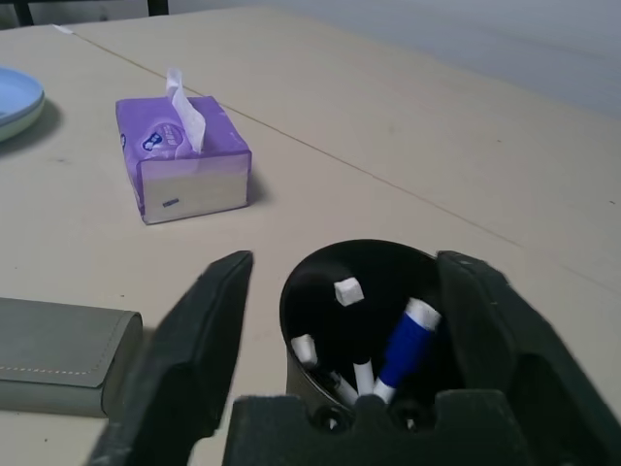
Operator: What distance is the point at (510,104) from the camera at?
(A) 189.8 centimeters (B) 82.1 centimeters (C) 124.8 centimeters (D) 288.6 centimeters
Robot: (B)
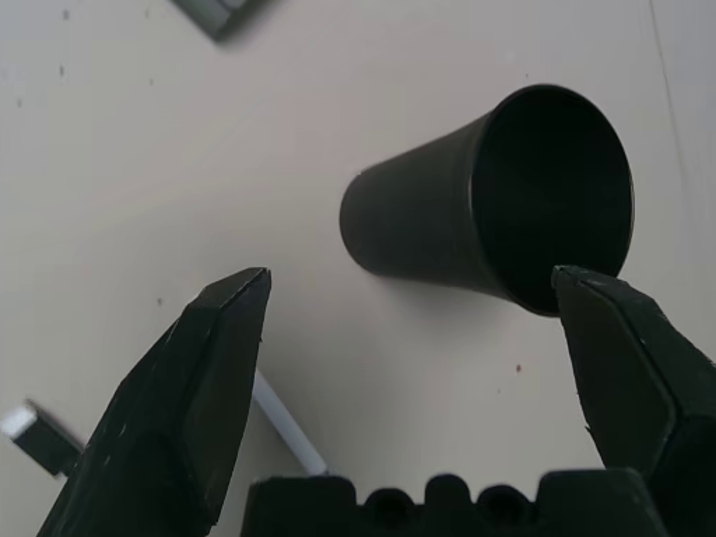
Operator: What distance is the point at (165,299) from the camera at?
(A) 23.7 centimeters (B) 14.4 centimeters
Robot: (A)
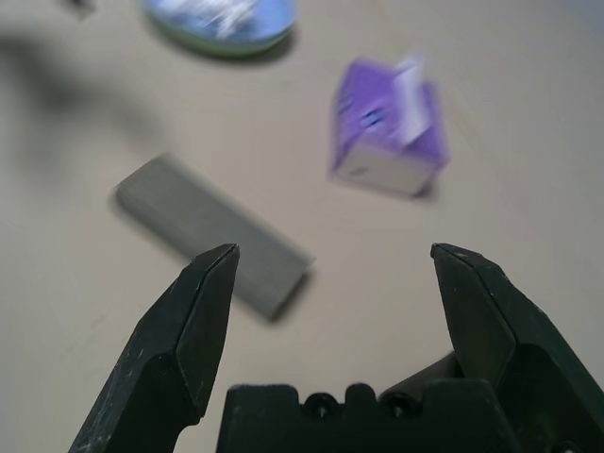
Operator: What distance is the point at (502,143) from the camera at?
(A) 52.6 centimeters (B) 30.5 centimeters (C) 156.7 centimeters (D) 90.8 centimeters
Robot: (A)
